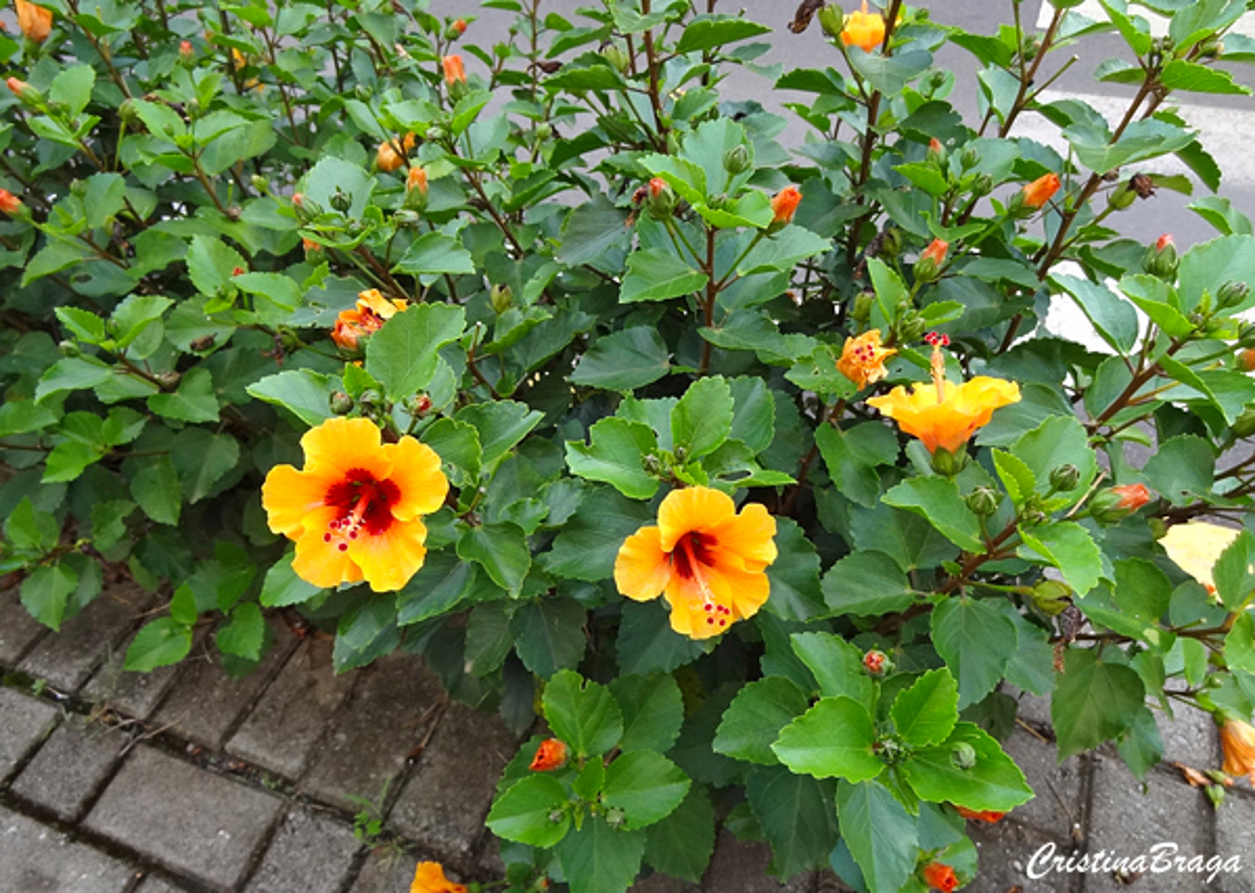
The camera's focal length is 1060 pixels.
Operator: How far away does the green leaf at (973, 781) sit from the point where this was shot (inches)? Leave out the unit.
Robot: 23.6
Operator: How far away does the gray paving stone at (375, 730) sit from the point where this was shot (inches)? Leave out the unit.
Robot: 43.3
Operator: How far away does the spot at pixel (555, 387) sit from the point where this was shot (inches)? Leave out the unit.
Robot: 33.5
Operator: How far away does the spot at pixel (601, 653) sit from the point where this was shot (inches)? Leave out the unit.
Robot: 35.7
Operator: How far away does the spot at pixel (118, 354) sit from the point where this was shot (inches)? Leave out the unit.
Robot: 33.4
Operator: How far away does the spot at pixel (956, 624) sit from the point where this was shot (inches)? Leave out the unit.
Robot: 25.6
